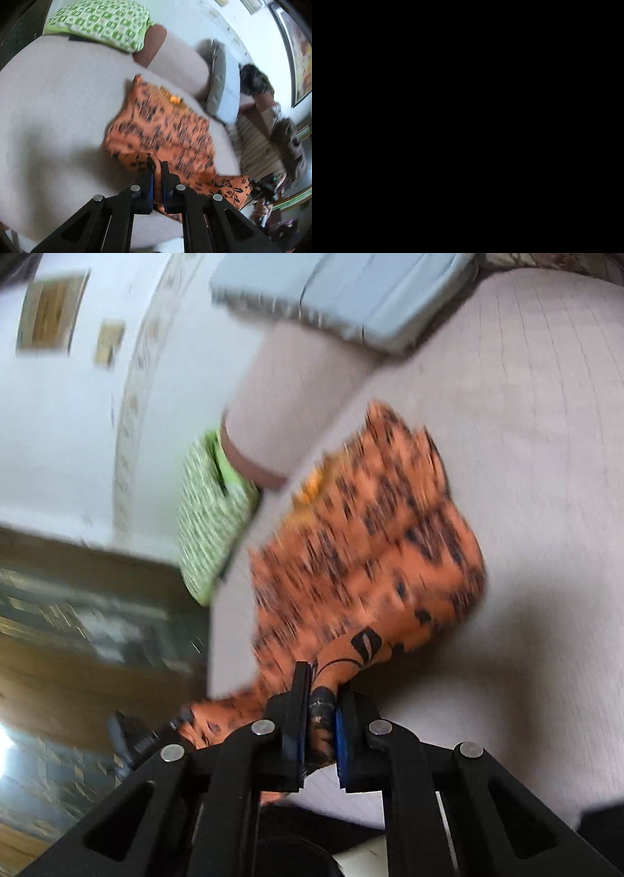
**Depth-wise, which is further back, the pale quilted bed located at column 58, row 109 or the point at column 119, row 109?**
The point at column 119, row 109

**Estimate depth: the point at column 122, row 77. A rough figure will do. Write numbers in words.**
Forty centimetres

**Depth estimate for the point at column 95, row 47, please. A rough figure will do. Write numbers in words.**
Thirty-six centimetres

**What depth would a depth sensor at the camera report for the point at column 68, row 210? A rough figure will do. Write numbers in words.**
Fourteen centimetres

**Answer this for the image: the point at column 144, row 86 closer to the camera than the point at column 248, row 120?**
Yes

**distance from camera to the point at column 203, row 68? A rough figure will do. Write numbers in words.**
Sixty-two centimetres

